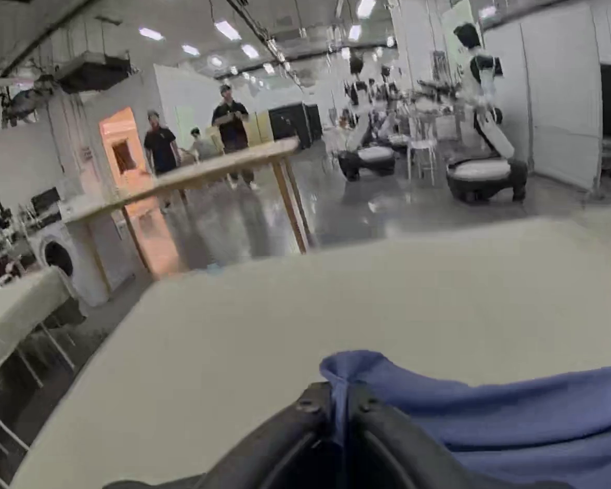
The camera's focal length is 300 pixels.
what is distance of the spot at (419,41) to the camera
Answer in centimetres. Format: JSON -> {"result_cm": 437.2}
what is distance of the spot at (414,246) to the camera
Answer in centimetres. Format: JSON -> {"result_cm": 86.5}
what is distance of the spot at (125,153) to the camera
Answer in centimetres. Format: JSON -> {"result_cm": 620.5}
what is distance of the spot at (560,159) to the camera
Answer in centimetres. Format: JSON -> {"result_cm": 213.4}
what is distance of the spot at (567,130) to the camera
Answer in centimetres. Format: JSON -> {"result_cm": 192.9}
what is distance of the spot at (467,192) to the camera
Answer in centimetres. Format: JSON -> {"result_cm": 215.8}
